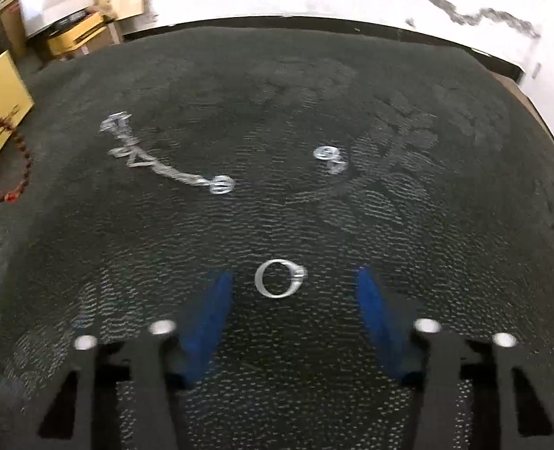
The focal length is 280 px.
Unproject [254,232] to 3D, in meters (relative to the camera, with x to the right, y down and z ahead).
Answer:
(-0.012, 0.004, 0.140)

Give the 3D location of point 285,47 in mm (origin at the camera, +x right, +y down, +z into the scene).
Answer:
(7, -186, 247)

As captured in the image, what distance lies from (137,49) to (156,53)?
0.058m

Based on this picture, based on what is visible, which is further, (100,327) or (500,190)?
(500,190)

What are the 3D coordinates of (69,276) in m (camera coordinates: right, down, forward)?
(-0.129, 0.034, 0.132)

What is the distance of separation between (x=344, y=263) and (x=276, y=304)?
37 millimetres

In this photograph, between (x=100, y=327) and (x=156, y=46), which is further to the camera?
(x=156, y=46)

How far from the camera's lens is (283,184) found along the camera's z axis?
154 mm

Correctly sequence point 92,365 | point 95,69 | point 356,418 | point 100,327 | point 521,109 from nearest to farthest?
point 92,365 < point 356,418 < point 100,327 < point 521,109 < point 95,69

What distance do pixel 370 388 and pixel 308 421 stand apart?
0.030 metres

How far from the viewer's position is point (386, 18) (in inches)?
40.75

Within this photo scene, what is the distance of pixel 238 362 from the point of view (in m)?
0.108

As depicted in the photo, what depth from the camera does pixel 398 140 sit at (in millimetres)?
167

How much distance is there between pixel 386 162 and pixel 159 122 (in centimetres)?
17.1

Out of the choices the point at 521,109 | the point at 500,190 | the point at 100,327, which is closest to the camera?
the point at 100,327

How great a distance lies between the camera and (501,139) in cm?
16.6

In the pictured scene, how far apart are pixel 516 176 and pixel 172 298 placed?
24.0 centimetres

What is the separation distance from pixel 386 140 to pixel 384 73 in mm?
99

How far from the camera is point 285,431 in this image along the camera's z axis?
0.300 ft

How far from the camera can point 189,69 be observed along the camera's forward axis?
0.237 m

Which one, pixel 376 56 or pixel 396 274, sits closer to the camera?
pixel 396 274

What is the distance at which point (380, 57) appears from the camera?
23.2 centimetres

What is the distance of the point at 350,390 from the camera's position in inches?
3.87
